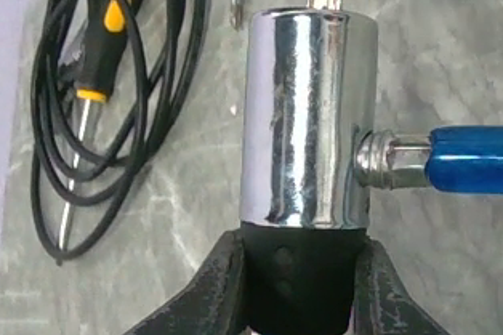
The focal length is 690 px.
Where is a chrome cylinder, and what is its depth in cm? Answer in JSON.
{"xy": [311, 44], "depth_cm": 12.0}
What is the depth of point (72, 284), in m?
0.388
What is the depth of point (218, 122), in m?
0.320
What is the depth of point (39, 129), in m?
0.425
